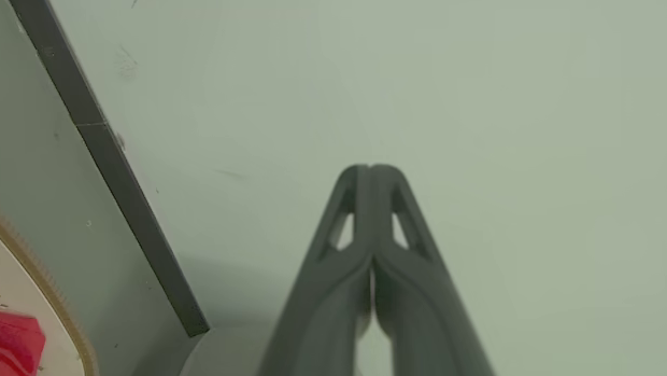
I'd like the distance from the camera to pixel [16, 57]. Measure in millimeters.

599 mm, roughly.

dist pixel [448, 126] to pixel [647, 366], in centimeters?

~52.0 cm

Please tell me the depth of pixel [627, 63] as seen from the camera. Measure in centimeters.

Close to 50.9 cm.

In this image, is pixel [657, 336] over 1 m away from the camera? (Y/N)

N

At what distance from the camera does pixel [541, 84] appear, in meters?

Estimated at 0.545 m.

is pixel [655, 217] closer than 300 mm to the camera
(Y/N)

N

